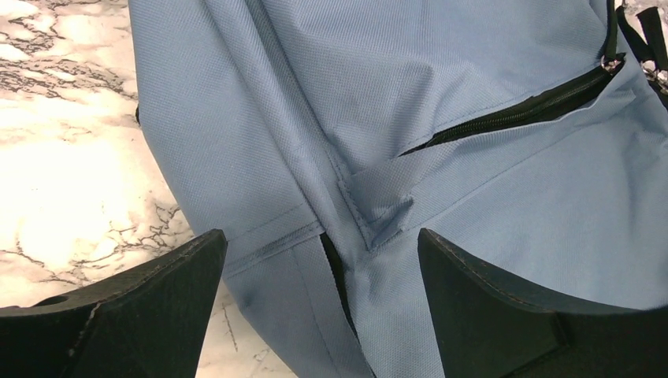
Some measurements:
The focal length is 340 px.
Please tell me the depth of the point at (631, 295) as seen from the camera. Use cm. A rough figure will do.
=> Roughly 25 centimetres.
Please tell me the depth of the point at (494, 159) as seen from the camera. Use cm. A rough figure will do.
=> Roughly 21 centimetres.
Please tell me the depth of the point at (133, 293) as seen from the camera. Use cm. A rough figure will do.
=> Roughly 8 centimetres.
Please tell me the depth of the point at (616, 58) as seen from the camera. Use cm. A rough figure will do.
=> Roughly 22 centimetres.
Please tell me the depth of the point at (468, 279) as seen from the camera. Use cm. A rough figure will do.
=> Roughly 9 centimetres.
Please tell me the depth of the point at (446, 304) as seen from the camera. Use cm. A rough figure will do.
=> Roughly 11 centimetres.
